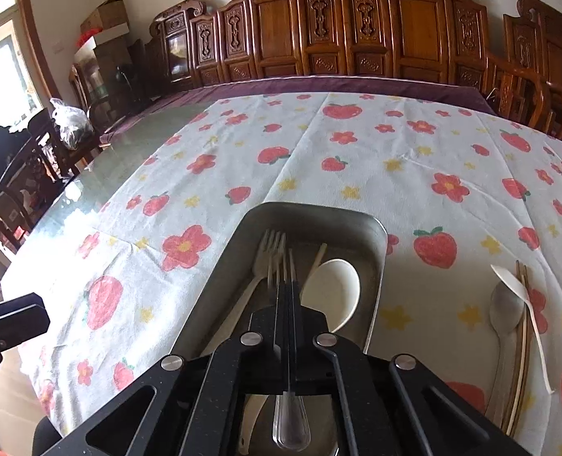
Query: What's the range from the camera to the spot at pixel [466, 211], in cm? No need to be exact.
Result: About 24 centimeters
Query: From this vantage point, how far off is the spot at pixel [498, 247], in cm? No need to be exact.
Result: About 20 centimeters
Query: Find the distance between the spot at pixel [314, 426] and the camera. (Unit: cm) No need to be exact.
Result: About 14 centimeters
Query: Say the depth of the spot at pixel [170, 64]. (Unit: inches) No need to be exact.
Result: About 52 inches
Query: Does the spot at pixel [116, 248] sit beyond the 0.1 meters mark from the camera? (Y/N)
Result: Y
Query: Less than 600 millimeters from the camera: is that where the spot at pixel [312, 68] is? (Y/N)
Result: N
